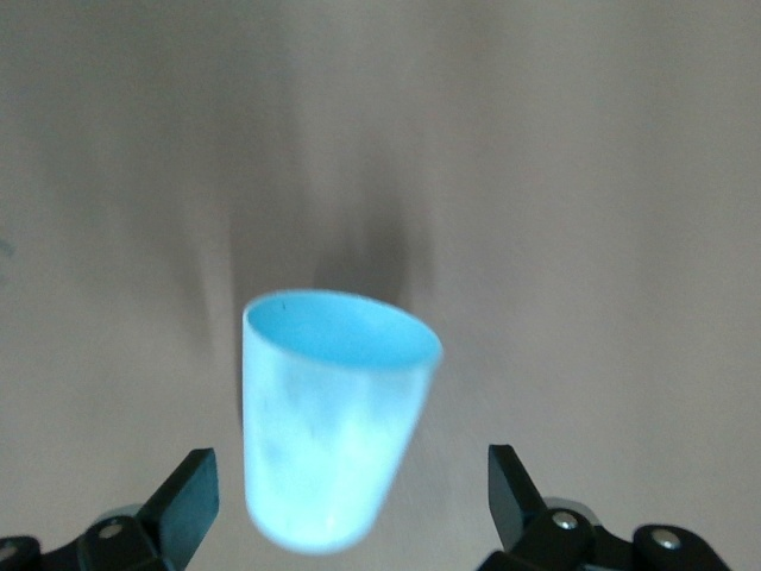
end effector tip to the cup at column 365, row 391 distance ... 0.024 meters
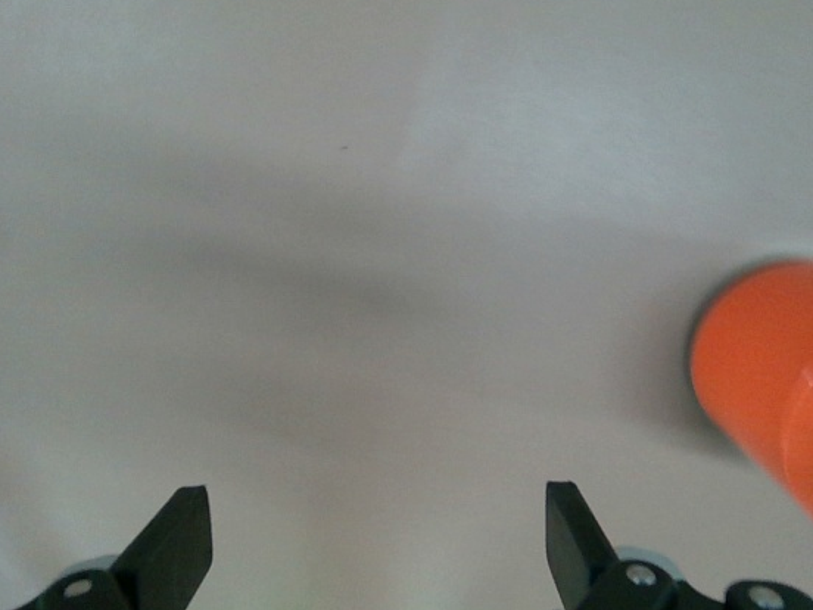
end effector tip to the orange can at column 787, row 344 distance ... 0.369 meters
